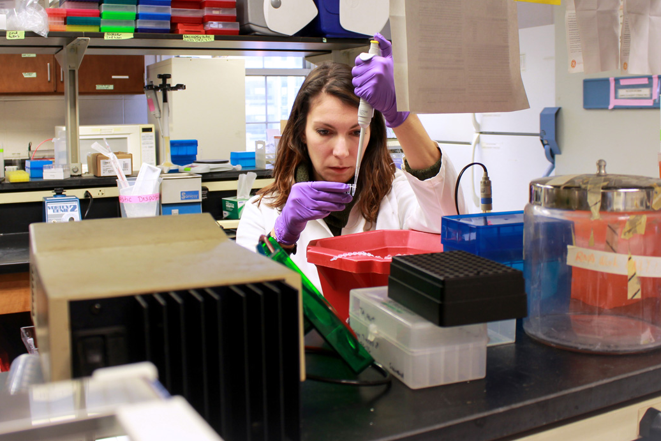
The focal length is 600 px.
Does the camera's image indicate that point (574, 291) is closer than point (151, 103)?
Yes

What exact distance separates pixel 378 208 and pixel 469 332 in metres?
1.31

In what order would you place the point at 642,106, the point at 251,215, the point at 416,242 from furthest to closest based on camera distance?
the point at 642,106
the point at 251,215
the point at 416,242

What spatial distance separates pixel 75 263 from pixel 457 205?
1089 millimetres

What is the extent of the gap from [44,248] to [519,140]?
3460mm

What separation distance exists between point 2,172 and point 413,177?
127 inches

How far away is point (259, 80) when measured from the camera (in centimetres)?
649

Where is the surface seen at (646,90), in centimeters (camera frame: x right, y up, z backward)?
(151, 62, -290)

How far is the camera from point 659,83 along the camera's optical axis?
2.84 metres

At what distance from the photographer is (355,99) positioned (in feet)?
6.38

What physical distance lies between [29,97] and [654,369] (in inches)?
218

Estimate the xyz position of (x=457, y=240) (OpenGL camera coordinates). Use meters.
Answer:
(0.22, -0.04, -1.06)

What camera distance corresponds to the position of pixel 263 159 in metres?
3.78

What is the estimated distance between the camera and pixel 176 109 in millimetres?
4633

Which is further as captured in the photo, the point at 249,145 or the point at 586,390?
the point at 249,145

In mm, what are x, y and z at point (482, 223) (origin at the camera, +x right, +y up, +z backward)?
(264, -4, -1049)

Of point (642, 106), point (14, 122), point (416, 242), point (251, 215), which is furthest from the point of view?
point (14, 122)

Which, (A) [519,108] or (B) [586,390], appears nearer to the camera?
(B) [586,390]

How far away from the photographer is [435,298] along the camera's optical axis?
77 cm

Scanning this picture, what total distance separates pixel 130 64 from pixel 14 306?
315cm

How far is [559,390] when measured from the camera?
0.79 m

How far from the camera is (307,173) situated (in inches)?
82.3

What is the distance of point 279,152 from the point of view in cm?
218
